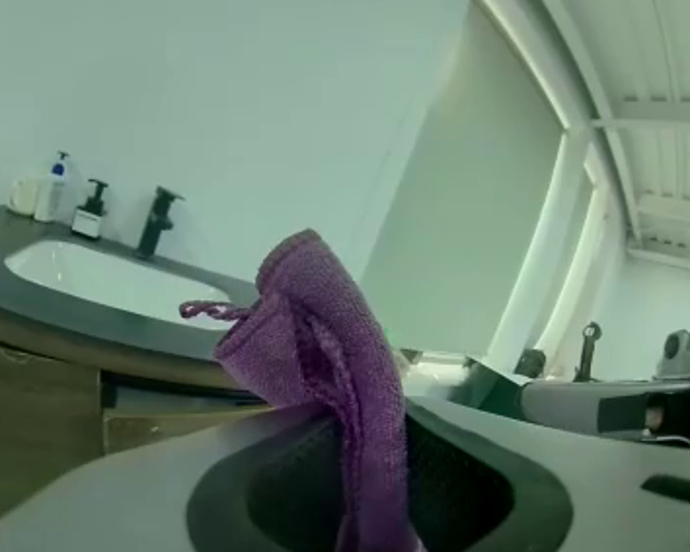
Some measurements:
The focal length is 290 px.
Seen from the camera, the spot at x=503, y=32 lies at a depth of 1.347 m.
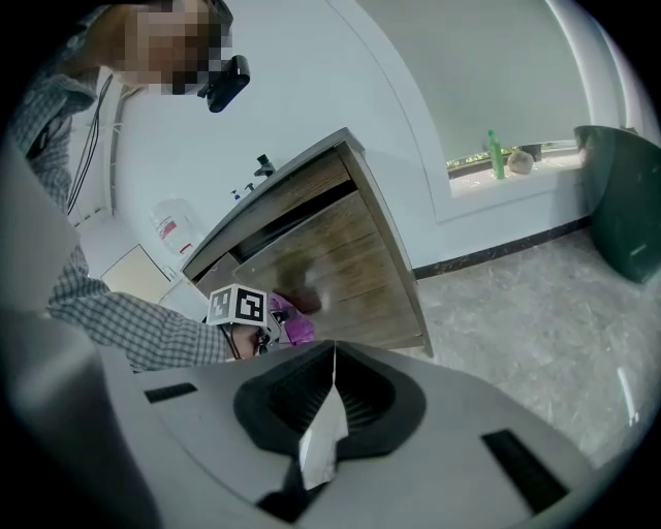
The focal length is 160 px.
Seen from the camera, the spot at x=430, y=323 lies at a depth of 0.646 m.
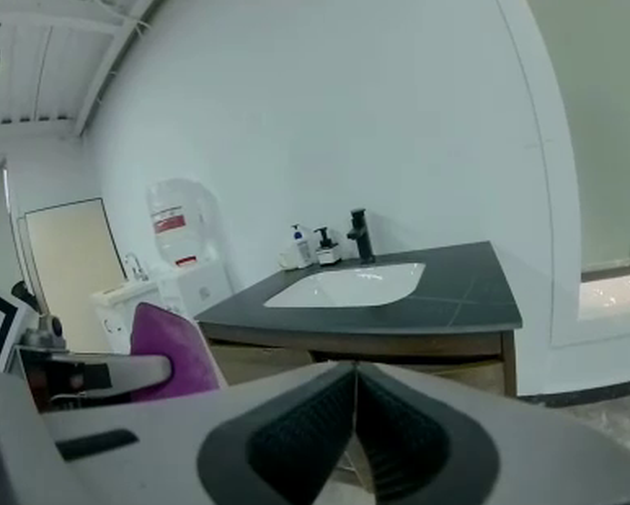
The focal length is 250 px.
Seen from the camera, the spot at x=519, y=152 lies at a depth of 0.549 m.
